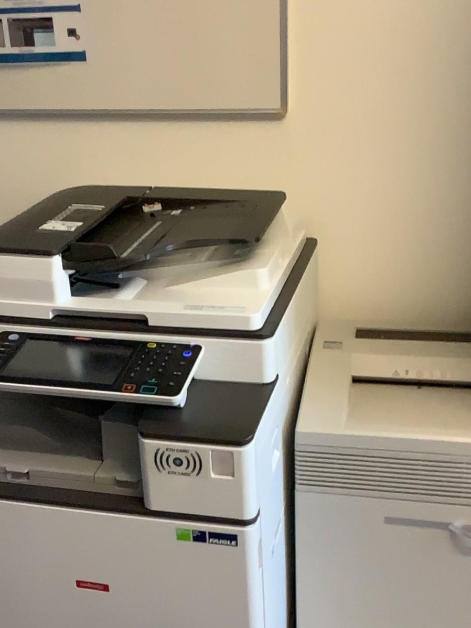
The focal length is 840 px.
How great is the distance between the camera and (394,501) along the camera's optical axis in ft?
4.90

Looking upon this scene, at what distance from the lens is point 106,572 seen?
4.65 ft

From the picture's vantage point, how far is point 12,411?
1528mm

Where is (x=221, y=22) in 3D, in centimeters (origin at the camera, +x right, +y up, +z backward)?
(-3, 58, -168)

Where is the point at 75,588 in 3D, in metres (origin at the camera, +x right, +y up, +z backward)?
(-0.28, -0.48, -1.45)

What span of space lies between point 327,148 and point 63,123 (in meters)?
0.58

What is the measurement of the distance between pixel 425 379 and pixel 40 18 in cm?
107

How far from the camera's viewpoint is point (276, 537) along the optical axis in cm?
158

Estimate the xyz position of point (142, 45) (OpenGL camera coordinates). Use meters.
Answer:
(-0.19, 0.55, -1.72)

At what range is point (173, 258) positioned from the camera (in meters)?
1.59

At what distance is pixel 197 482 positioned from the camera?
1293 millimetres

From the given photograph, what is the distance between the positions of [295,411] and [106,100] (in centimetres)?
79

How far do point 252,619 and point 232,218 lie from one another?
793mm

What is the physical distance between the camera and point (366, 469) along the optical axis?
4.86 feet

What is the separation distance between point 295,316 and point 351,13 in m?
0.61

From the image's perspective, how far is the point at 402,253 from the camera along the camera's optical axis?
1809mm

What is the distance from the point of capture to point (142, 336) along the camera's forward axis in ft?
4.55
